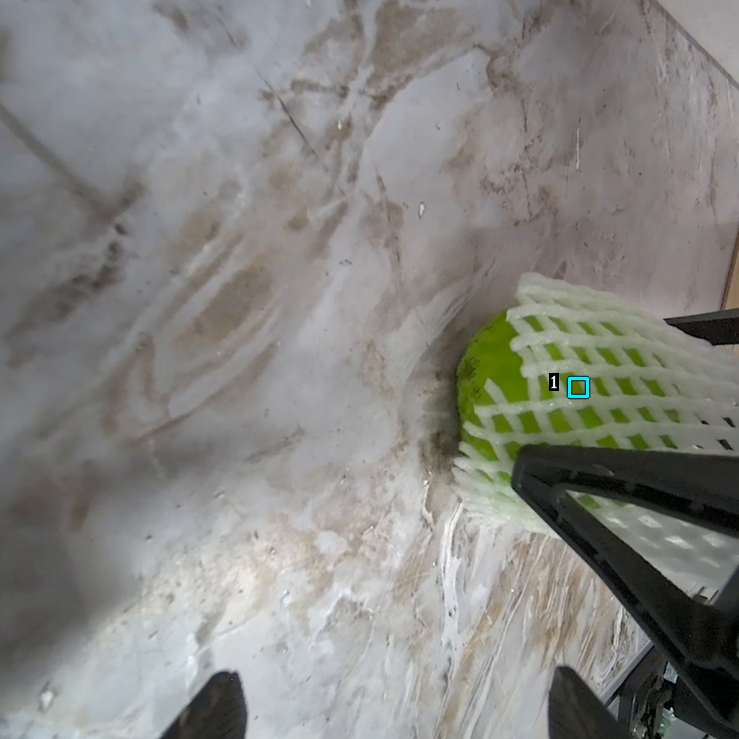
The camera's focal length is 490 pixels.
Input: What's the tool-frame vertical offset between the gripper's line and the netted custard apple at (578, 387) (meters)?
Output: Go 0.029m up.
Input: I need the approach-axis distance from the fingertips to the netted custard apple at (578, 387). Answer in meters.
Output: Something like 0.073m.
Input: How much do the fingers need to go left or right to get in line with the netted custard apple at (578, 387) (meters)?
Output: I'd say 0.054m right.
